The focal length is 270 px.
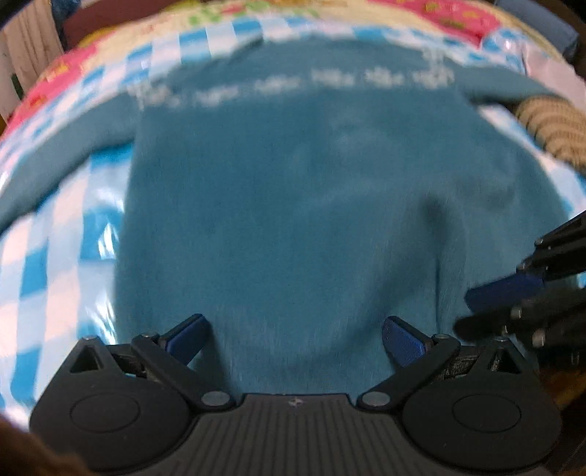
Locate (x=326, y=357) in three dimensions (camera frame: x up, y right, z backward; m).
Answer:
(-0.057, 0.017, -0.143)

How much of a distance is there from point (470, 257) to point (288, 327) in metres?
0.135

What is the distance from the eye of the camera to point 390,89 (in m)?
0.275

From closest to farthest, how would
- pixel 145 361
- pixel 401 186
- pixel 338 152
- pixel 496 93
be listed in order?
pixel 145 361 → pixel 401 186 → pixel 338 152 → pixel 496 93

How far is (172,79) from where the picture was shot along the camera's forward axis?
0.286 m

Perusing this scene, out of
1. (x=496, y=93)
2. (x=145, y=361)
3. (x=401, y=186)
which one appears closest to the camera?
(x=145, y=361)

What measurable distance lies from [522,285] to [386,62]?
0.357 metres

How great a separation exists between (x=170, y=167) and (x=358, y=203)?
15.7 centimetres

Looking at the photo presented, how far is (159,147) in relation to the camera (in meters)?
0.215

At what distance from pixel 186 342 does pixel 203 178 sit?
0.136 meters

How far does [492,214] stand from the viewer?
186 millimetres

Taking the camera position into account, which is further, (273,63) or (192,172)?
(273,63)

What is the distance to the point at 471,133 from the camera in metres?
0.238

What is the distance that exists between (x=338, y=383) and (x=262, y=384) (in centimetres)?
4.2

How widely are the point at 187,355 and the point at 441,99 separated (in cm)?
37.2

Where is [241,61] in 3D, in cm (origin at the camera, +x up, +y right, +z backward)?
(27.7, -7.7, -31.7)

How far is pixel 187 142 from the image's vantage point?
0.222 m

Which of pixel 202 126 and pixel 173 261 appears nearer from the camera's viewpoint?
pixel 173 261

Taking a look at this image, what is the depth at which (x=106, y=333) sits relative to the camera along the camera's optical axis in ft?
0.470

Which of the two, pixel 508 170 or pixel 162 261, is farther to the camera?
pixel 508 170

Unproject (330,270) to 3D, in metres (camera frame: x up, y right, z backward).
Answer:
(-0.010, 0.022, -0.167)

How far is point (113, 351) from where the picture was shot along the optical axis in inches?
3.10

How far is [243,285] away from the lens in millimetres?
164
